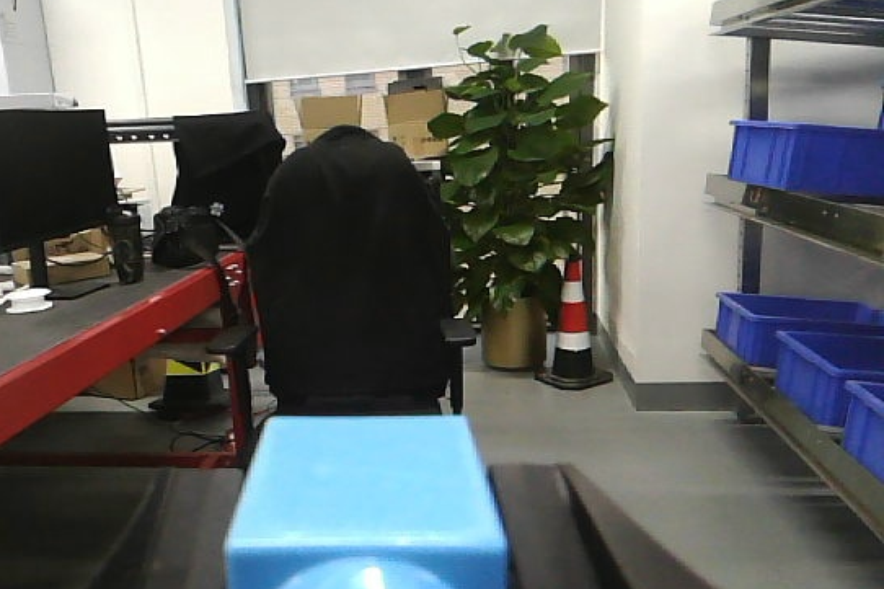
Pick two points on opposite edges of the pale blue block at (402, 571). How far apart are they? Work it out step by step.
Physical span: about 2.9 cm
Edge pixels: (225, 571), (509, 571)
Apparent span = 509 - 225 = 284 px
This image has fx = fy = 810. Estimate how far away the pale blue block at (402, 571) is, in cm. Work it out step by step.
Distance = focal length * physical span / apparent span = 810 * 2.9 / 284 = 8.3 cm
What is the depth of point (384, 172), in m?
2.077
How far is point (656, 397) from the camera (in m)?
2.833
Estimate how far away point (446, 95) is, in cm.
323.1
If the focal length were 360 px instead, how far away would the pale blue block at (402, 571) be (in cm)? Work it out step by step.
Distance = focal length * physical span / apparent span = 360 * 2.9 / 284 = 3.7 cm
